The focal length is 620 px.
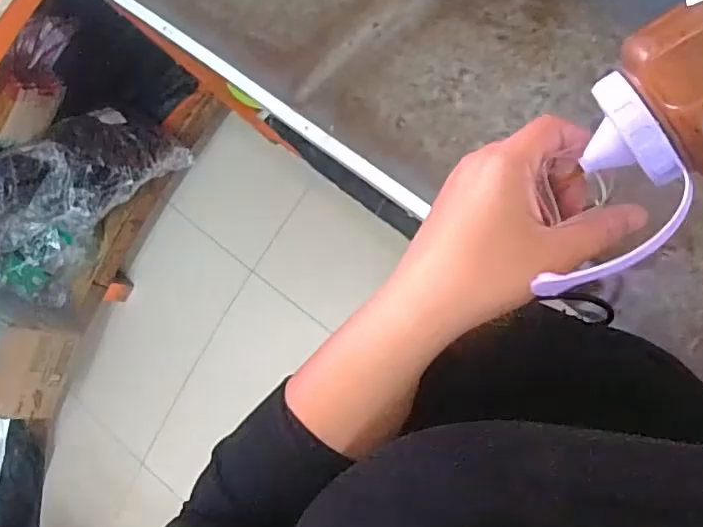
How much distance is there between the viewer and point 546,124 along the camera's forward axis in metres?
0.299

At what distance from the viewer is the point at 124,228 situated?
140.2cm

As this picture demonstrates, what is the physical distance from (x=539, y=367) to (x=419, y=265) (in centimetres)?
24.8

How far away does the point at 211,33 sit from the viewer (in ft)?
2.085

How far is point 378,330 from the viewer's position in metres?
0.303

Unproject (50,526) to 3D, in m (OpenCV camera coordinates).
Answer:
(-0.935, 0.710, 1.553)

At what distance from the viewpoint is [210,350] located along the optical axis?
1515mm

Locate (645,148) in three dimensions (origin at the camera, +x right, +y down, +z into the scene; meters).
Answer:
(0.129, -0.055, 0.252)

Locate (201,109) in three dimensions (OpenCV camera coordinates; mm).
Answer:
(-362, -359, 1391)

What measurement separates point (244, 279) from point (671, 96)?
132.6 cm

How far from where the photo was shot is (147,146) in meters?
1.297

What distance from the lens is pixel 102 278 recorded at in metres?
1.445

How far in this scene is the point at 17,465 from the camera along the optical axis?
4.753 feet

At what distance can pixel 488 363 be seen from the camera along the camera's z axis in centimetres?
51.4

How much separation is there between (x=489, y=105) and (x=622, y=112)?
0.968 ft
